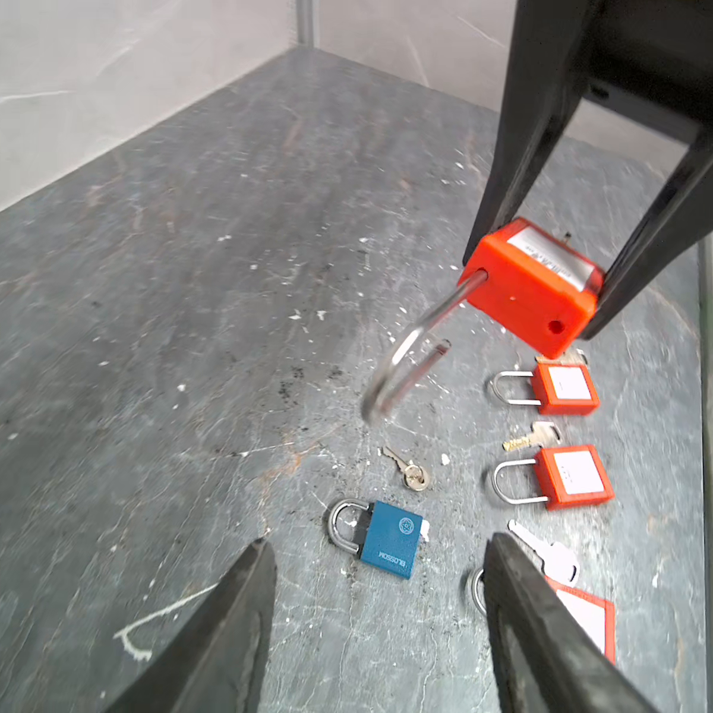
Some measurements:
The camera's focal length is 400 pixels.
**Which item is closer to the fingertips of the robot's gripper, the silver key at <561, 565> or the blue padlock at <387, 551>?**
the blue padlock

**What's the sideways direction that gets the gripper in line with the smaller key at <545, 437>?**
right

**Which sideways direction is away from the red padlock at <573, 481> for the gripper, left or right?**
left

